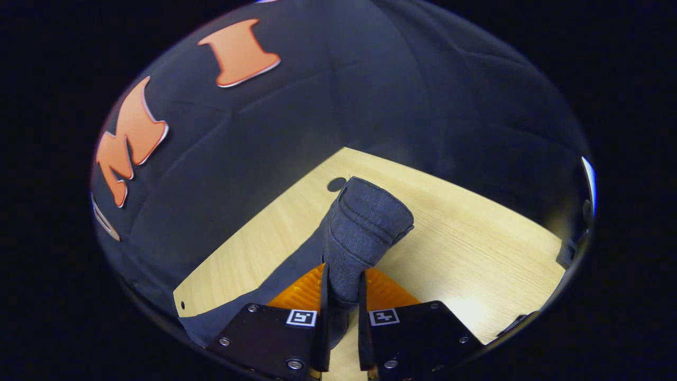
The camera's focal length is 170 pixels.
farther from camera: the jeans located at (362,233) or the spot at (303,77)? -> The spot at (303,77)
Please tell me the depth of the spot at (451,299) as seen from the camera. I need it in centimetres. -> 15.2 centimeters
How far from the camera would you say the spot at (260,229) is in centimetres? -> 42.5 centimeters
